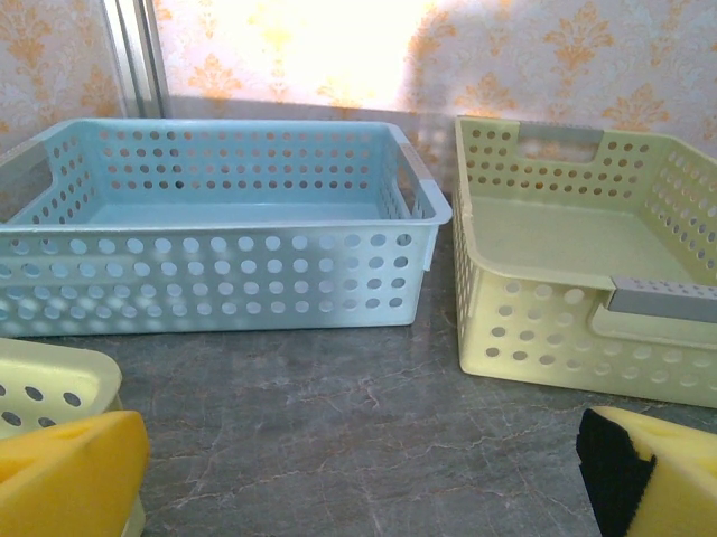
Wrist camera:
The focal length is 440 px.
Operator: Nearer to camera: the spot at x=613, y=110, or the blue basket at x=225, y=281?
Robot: the blue basket at x=225, y=281
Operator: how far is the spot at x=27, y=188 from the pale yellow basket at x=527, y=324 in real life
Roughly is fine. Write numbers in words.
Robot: thirty-eight centimetres
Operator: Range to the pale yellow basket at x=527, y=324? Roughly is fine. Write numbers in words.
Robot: twenty-three centimetres
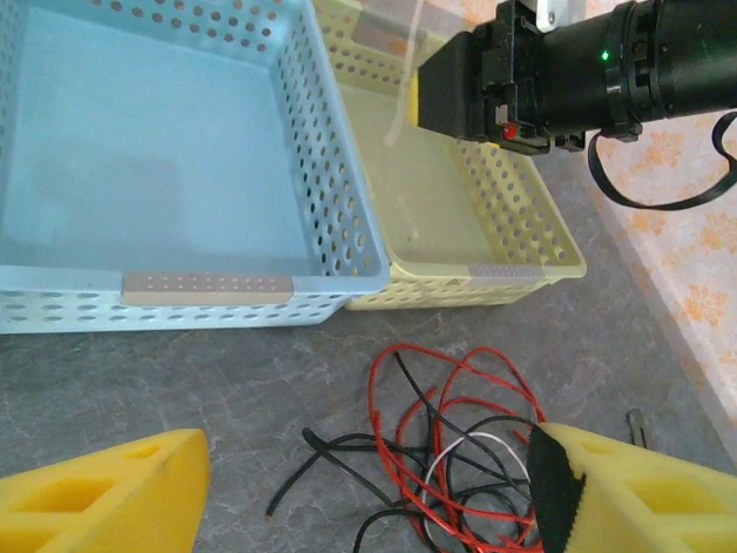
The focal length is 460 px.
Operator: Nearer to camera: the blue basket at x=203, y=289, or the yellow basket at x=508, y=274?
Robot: the blue basket
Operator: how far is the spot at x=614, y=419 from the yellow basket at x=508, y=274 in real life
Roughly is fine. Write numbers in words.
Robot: twenty-three centimetres
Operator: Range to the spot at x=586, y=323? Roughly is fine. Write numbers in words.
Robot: fifty-one centimetres
